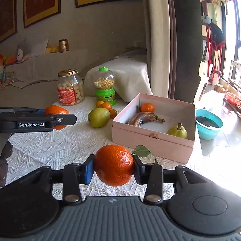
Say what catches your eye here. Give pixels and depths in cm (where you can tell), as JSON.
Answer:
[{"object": "snack jar", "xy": [70, 89], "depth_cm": 52.7}, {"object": "green candy dispenser", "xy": [105, 87], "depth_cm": 50.6}, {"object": "blue basin", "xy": [208, 123]}, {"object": "white tablecloth", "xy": [52, 146], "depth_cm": 35.0}, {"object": "pink box", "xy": [150, 138], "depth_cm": 30.1}, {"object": "green leaf", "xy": [141, 150]}]

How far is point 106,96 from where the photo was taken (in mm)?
523

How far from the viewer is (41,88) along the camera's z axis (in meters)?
1.062

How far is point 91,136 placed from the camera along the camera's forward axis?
0.385m

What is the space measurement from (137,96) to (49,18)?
1669 millimetres

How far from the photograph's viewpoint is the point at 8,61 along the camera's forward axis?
1420 mm

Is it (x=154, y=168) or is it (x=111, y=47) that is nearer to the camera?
(x=154, y=168)

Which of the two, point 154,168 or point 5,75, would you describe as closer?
point 154,168

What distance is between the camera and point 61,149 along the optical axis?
1.123 ft

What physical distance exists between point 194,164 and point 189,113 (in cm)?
18.9

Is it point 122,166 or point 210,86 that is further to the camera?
point 210,86

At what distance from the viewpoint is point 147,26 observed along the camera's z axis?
0.588 metres

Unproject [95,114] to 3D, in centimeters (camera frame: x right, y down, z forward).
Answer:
(-7.2, -1.9, 39.8)

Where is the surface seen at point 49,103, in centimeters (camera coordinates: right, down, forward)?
(-44.6, -10.8, 78.9)

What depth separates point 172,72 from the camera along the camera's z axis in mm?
653

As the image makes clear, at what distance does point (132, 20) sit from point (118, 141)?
4.109 ft

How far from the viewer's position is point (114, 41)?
121.5 centimetres

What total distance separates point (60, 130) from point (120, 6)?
51.64 inches
